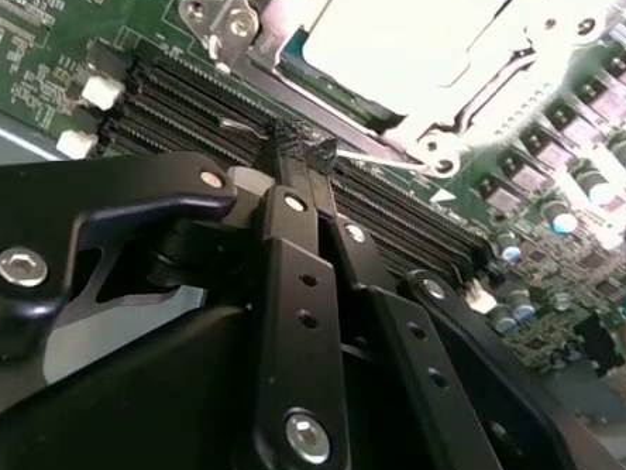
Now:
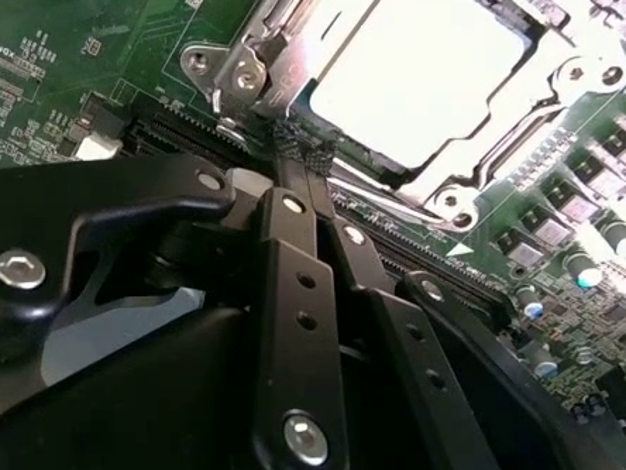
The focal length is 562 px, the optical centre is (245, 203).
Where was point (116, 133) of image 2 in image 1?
[119, 75]
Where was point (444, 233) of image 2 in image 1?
[427, 179]
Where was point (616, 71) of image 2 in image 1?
[591, 22]
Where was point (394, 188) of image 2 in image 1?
[379, 133]
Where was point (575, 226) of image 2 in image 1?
[552, 173]
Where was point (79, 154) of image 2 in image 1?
[85, 98]
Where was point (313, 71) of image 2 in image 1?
[303, 20]
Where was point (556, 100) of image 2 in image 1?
[532, 50]
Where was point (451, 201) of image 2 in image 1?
[433, 146]
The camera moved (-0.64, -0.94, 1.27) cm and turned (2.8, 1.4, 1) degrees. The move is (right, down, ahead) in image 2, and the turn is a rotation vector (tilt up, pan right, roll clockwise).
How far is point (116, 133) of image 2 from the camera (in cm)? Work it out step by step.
Match in image 1: (119, 75)
Lens distortion: small
Corrected for the turn = (119, 75) rotated by (-2.8, -1.4, -1) degrees = (104, 105)
Disparity in y = 105 - 133 = -28 px
Pixels from centre = 105 - 203 = -98 px
Depth = (focal length × move down - pixels from centre × move ahead) / disparity = (562 × (-0.94) - (-98) × 1.27) / (-28) = (-528.28 - (-124.46)) / (-28) = -403.82 / (-28) = 14.4 cm
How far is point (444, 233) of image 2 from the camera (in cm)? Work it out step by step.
Match in image 1: (427, 179)
Lens distortion: small
Corrected for the turn = (427, 179) rotated by (-2.8, -1.4, -1) degrees = (412, 204)
Disparity in x = 412 - 444 = -32 px
Pixels from centre = 412 - 245 = 167 px
Depth = (focal length × move right - pixels from centre × move ahead) / disparity = (562 × (-0.64) - 167 × 1.27) / (-32) = (-359.68 - 212.09) / (-32) = -571.77 / (-32) = 17.9 cm
